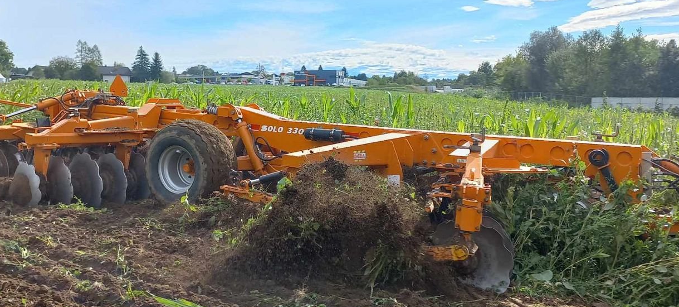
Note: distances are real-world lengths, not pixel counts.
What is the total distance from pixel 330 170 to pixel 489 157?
4.55ft

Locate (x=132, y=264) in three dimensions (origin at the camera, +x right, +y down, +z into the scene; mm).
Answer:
(-1689, 904, 4669)

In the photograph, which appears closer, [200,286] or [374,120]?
[200,286]

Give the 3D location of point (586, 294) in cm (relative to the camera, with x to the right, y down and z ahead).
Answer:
(185, 106, 431)

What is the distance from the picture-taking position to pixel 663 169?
202 inches

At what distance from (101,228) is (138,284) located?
194 cm

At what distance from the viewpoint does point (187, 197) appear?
6205mm

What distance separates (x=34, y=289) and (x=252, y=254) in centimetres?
156

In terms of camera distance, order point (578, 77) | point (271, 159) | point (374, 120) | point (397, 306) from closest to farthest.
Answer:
point (397, 306)
point (271, 159)
point (374, 120)
point (578, 77)

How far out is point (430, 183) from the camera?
5.49 metres

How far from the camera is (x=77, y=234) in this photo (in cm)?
558

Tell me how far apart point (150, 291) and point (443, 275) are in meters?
2.12

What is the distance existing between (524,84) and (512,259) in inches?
2389

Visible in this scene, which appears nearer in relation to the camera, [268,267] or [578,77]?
[268,267]

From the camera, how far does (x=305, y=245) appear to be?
4476mm

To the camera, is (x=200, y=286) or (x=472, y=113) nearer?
(x=200, y=286)

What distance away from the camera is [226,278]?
4.37 metres

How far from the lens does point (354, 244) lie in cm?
442

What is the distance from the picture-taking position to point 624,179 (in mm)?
4827

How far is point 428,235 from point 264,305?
1385 mm

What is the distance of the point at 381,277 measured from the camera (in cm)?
435

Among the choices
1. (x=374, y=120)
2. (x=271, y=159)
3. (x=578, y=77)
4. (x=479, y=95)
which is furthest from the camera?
(x=578, y=77)

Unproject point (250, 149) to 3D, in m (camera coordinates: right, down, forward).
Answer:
(-1.02, -0.04, 6.62)
